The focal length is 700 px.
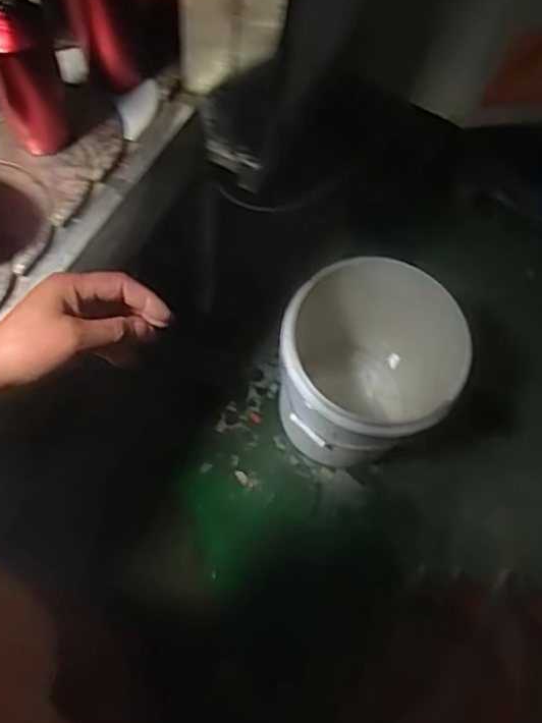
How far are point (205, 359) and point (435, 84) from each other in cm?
70.7

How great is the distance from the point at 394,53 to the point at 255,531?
0.878m

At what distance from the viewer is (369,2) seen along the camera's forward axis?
3.061 feet

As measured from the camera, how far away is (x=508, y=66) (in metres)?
0.931

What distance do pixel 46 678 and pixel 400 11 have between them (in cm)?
92.1

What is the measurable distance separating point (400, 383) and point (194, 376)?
0.426 m

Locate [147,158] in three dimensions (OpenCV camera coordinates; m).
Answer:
(-0.151, -0.248, 0.841)

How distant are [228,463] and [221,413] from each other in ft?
0.359

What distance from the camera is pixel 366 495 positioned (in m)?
1.390

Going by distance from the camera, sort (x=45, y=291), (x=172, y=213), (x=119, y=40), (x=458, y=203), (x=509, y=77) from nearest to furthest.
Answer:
(x=45, y=291)
(x=119, y=40)
(x=509, y=77)
(x=172, y=213)
(x=458, y=203)

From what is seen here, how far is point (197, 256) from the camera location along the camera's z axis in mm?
1325

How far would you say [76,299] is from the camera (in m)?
0.474

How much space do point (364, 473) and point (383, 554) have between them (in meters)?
0.175

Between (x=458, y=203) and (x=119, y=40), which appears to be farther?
(x=458, y=203)

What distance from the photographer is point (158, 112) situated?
2.796ft

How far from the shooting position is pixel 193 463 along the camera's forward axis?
143.4 centimetres

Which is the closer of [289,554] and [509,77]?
[509,77]

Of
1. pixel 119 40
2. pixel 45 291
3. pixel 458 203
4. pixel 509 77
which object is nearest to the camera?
pixel 45 291

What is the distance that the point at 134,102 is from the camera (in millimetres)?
850

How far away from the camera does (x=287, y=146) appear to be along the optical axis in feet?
4.121

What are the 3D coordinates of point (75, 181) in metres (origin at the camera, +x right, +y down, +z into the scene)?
(-0.230, -0.211, 0.810)

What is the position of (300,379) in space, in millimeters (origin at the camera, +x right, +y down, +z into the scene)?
(46, 28, 1103)
